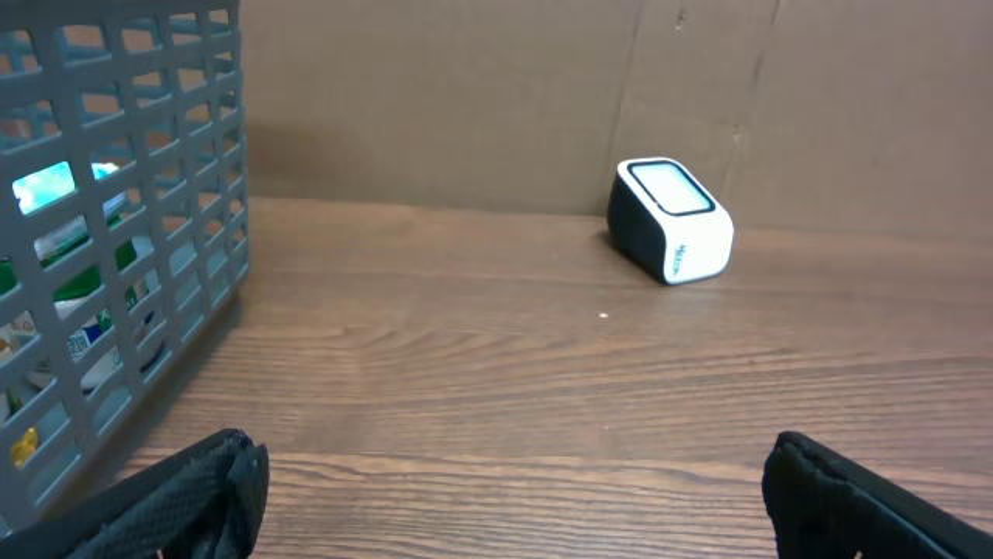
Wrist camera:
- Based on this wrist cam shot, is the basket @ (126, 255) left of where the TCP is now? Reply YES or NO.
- YES
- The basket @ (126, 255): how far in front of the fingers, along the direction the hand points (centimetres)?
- 15.3 cm
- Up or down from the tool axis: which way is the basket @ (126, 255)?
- down
